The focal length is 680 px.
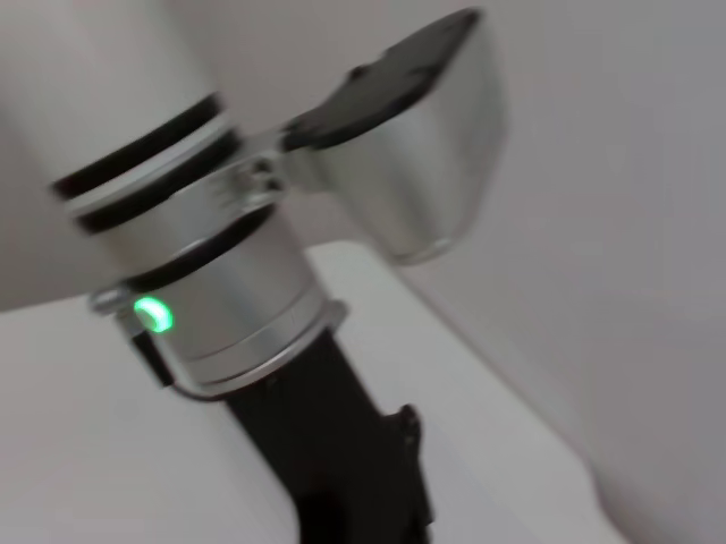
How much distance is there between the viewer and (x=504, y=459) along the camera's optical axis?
539 millimetres

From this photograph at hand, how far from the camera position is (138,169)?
203 mm

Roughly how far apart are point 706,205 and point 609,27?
0.110m

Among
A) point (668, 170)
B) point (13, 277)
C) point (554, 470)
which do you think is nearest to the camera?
point (668, 170)

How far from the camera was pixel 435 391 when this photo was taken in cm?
59.9

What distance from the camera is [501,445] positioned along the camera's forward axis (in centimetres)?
55.1

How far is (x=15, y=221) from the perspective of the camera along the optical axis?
2.870 ft

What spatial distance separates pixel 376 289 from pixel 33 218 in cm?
46.5

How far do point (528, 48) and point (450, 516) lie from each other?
0.322 m

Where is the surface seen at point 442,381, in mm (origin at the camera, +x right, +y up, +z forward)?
(64, -96, 611)

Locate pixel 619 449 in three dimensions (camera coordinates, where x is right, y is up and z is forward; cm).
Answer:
(17.9, -12.7, 49.8)

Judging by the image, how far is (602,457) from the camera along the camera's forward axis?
1.694 feet

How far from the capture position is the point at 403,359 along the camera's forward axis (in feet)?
2.072

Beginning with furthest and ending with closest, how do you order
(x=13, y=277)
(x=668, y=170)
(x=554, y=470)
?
(x=13, y=277) > (x=554, y=470) > (x=668, y=170)

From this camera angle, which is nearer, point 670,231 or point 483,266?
point 670,231

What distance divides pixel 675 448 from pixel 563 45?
0.874ft

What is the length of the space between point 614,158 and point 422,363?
28.5cm

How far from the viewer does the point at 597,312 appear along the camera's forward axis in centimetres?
47.1

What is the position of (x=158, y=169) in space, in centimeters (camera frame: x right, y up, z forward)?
(-6.3, 3.1, 20.4)

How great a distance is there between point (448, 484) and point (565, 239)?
200 millimetres

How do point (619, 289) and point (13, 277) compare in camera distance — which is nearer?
point (619, 289)

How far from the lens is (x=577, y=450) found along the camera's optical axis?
0.538 metres

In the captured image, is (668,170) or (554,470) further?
(554,470)
